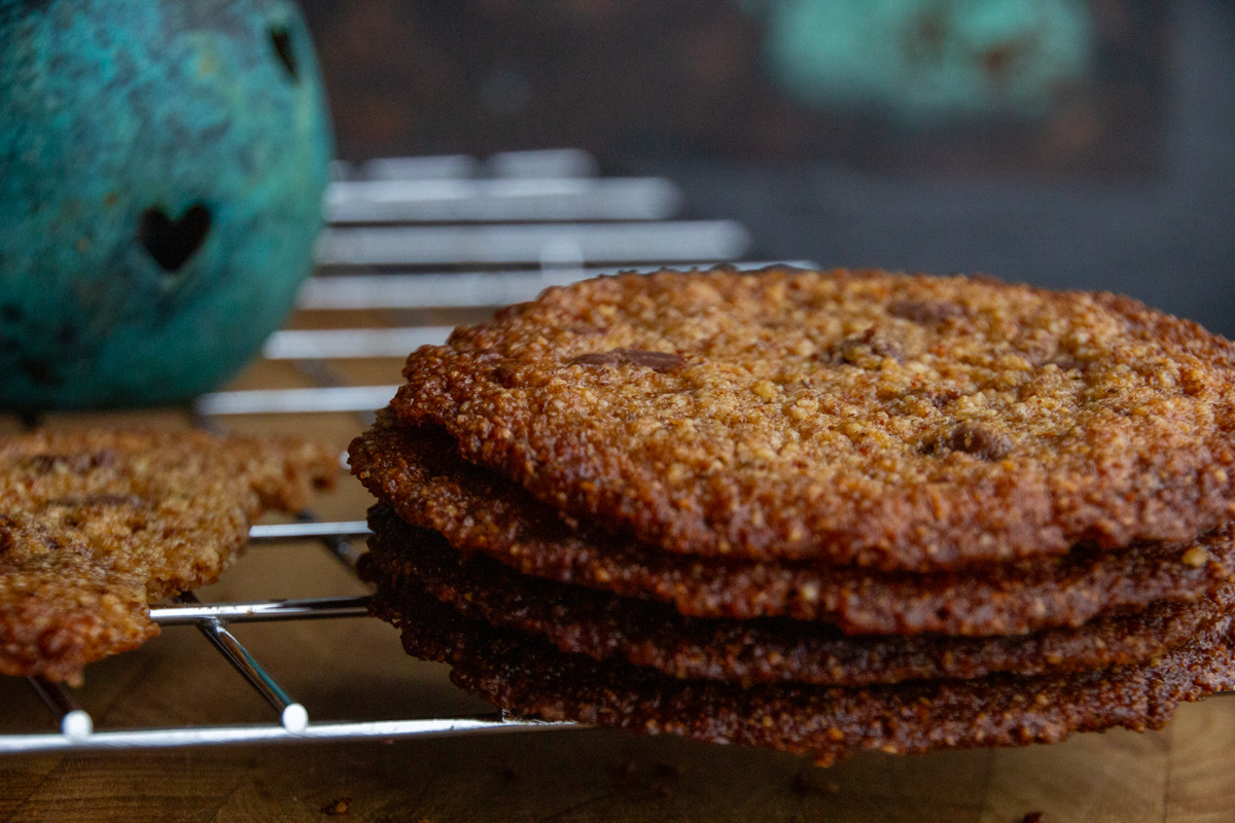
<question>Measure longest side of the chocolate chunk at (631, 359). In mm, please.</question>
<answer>11</answer>
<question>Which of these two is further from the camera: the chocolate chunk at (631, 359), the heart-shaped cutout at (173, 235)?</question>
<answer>heart-shaped cutout</answer>
